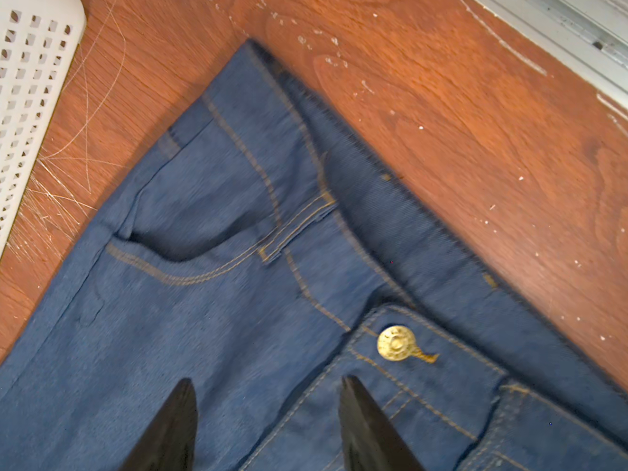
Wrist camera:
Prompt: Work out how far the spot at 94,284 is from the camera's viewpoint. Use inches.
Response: Somewhere near 10.0 in.

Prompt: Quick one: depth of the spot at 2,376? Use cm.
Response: That's 30.5 cm.

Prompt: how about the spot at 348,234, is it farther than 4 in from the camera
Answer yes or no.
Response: Yes.

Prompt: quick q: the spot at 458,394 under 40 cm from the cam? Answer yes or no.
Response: Yes.

